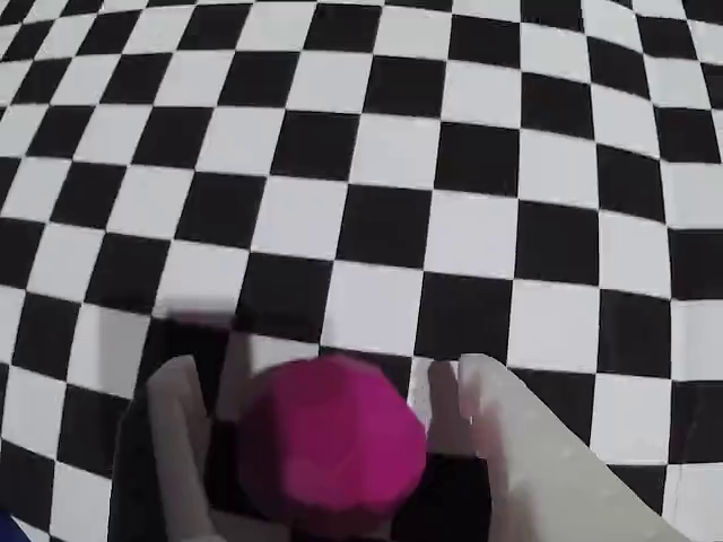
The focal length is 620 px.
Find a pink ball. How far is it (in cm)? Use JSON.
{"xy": [332, 445], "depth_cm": 9.1}
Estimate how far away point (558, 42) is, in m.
0.164
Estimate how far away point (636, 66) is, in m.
0.165
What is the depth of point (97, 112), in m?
0.155
